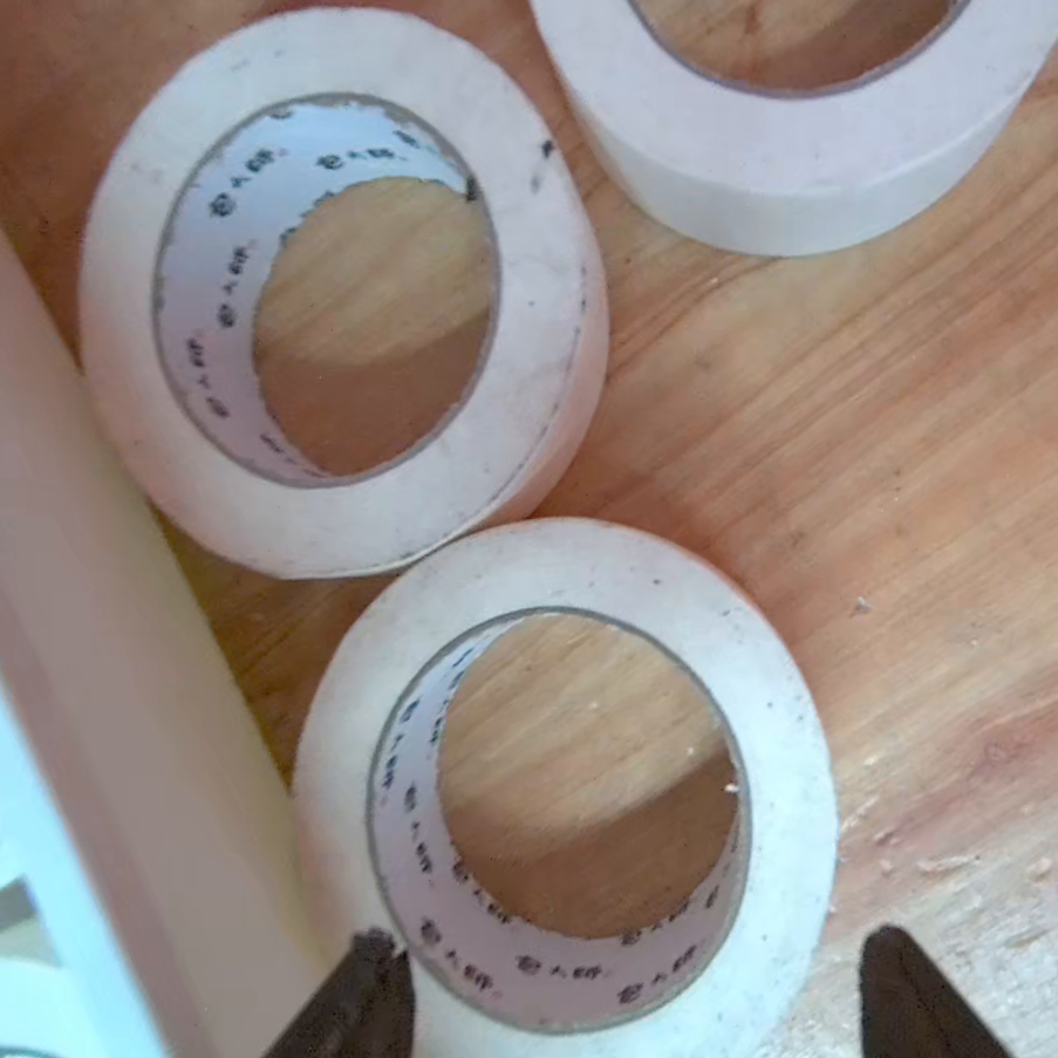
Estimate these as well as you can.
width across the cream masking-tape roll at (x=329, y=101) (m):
0.115
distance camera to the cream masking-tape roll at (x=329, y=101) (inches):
6.9
